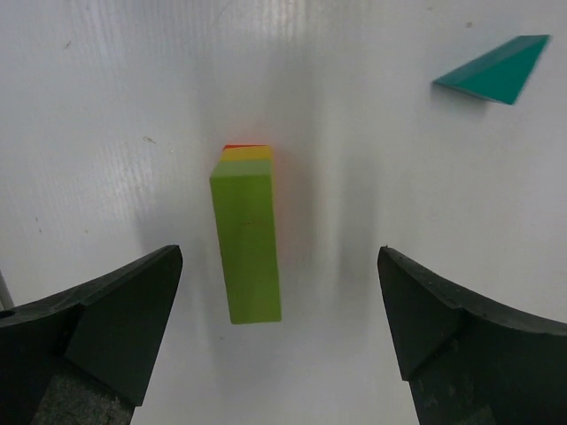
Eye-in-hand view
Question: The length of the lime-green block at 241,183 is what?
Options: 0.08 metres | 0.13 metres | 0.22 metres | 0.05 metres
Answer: 0.08 metres

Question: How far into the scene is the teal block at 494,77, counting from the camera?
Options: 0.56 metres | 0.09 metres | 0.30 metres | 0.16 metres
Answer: 0.16 metres

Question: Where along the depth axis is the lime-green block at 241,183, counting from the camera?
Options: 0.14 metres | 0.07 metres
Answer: 0.14 metres

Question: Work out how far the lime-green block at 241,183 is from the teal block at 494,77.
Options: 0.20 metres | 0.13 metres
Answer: 0.13 metres

